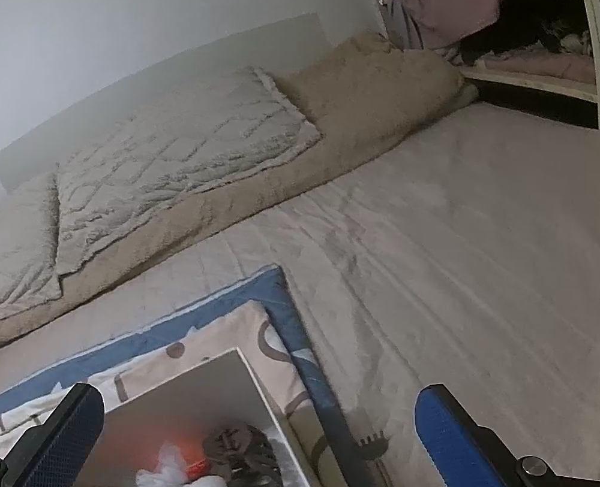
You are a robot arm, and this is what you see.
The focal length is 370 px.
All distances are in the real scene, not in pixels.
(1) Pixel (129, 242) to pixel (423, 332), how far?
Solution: 62.5 centimetres
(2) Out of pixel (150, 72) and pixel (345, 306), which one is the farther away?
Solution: pixel (150, 72)
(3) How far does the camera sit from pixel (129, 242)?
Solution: 74.6 centimetres
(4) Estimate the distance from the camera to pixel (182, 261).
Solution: 72.2 centimetres
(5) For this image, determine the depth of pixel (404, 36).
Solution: 102.1 centimetres
